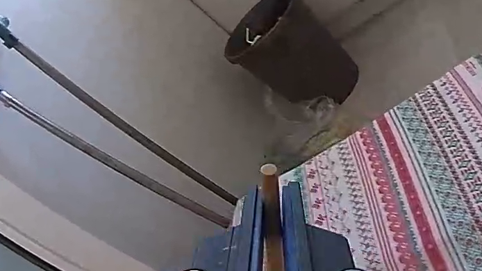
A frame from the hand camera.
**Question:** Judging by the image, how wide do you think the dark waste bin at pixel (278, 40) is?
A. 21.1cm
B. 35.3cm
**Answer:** A

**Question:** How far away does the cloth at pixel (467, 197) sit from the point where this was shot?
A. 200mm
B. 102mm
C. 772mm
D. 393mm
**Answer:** D

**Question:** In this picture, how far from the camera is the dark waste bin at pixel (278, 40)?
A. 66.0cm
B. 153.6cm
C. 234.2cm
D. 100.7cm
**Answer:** D

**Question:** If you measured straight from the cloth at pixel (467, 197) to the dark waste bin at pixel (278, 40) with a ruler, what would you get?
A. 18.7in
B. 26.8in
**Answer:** B

